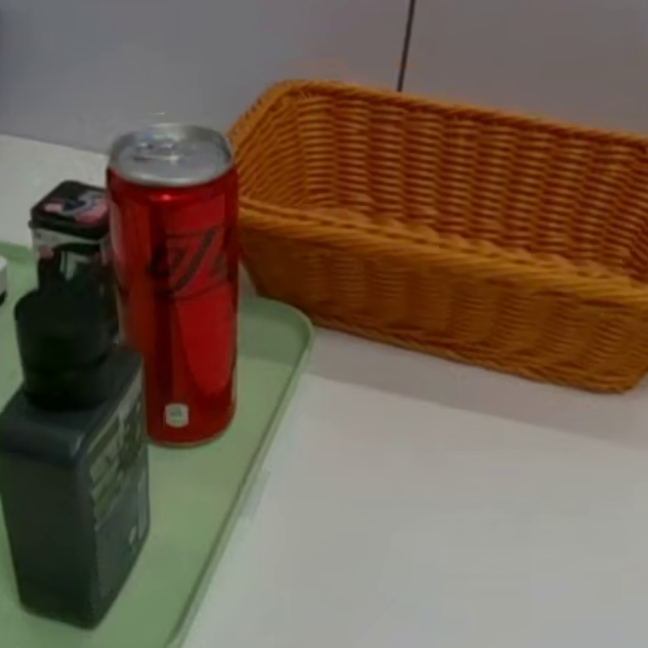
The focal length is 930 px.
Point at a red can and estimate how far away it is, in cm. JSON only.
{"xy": [170, 159], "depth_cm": 38.0}
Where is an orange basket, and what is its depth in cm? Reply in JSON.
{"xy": [507, 231], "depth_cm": 62.0}
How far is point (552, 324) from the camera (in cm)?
48.0
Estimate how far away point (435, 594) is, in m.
0.399
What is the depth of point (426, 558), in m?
0.416
